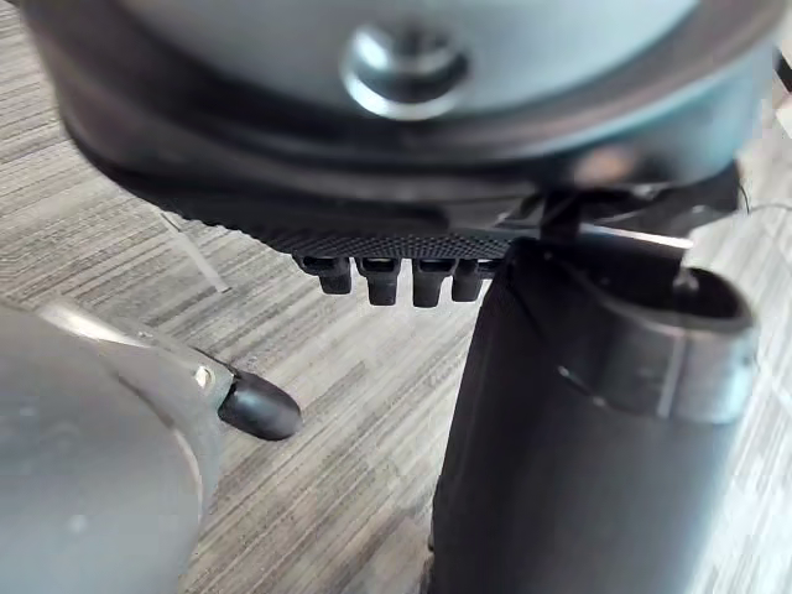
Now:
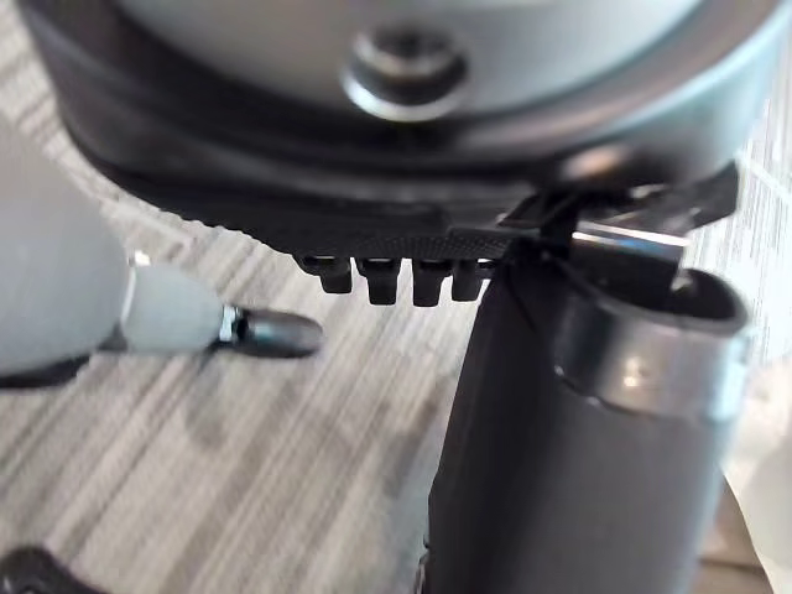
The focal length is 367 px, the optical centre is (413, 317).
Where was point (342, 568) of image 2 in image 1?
out of view
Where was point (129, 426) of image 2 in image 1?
hidden
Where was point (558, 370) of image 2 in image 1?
on the gripper
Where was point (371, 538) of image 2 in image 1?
out of view
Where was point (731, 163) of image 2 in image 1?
on the gripper
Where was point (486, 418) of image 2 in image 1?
on the gripper
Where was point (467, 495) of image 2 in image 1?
on the gripper
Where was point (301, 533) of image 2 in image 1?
out of view
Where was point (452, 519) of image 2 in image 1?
on the gripper
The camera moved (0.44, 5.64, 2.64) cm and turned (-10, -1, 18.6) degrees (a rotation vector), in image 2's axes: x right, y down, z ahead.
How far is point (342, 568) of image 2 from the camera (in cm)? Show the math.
In image 1: out of view, so can't triangulate
Depth ≈ 54.8 cm
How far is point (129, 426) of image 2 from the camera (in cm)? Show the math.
In image 1: hidden, so can't triangulate
Depth ≈ 49.5 cm
